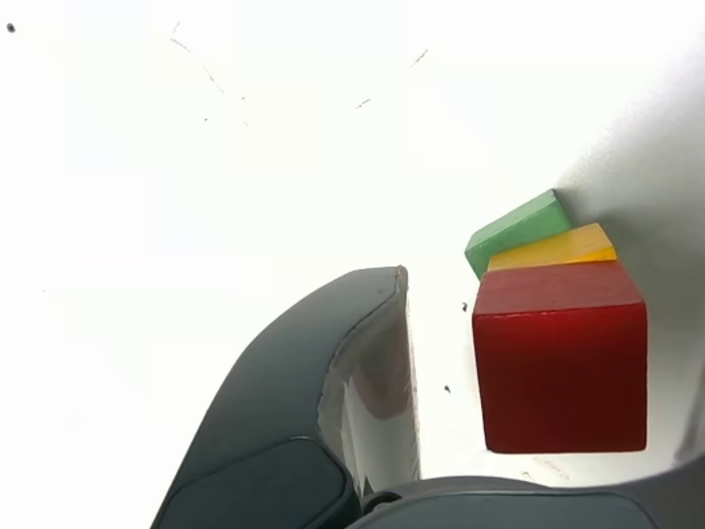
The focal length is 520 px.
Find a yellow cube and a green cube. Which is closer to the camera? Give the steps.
Yellow cube: at (585, 243), depth ≈ 17.1 cm
Green cube: at (541, 219), depth ≈ 19.3 cm
Depths: 17.1 < 19.3
Closer to the camera: yellow cube
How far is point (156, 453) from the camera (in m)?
0.33
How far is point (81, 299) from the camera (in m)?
0.30
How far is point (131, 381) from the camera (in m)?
0.32
